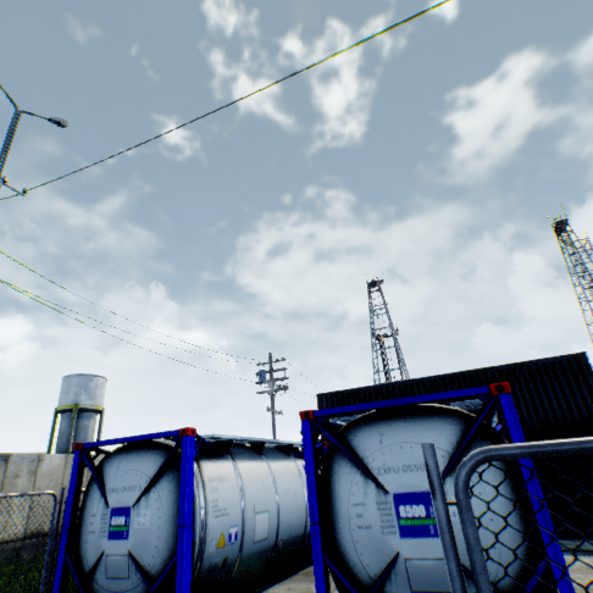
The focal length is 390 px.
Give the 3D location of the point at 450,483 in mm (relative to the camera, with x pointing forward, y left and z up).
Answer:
(5142, -1934, -2373)

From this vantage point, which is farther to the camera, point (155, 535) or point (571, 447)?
point (155, 535)

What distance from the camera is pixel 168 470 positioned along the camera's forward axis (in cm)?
711

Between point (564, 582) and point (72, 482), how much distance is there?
26.4 feet

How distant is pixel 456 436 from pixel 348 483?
1.65m

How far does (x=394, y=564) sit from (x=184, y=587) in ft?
10.9

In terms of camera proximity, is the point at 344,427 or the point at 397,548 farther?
the point at 344,427

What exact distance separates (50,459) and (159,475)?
12402 mm

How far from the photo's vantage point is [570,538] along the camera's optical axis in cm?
1188

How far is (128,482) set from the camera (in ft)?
23.7

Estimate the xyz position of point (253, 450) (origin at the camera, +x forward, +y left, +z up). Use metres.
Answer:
(9.77, 1.10, -3.82)

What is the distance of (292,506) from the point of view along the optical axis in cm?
985

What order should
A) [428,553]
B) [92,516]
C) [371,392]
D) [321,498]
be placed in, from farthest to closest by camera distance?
[371,392], [92,516], [321,498], [428,553]

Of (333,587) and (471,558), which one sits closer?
(471,558)

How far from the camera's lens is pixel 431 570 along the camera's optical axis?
193 inches

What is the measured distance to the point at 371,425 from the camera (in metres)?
5.94

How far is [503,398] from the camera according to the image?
5.19 metres

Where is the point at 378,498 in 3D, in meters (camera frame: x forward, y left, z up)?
(5.40, -1.08, -2.71)

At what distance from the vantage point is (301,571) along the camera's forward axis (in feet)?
32.7

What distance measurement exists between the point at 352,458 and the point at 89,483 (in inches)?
219

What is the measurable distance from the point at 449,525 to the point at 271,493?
8170mm

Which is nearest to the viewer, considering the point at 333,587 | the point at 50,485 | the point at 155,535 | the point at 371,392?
the point at 155,535

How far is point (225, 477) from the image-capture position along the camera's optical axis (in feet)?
25.8
